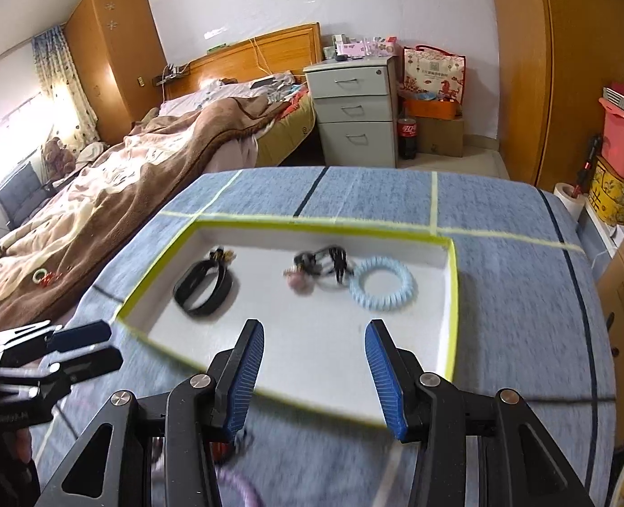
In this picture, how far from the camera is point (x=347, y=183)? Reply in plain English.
The camera is separated from point (x=347, y=183) by 35 cm.
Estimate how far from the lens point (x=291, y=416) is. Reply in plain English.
The camera sees point (x=291, y=416) at a depth of 16 cm.
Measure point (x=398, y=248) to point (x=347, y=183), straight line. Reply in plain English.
The actual distance between point (x=398, y=248) and point (x=347, y=183) is close to 15 cm.
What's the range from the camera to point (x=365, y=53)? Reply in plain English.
The distance from the camera to point (x=365, y=53) is 118 cm.
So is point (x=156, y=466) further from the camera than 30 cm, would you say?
No.
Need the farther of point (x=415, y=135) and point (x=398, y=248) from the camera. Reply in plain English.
Between point (x=415, y=135) and point (x=398, y=248), the more distant from the lens is point (x=415, y=135).
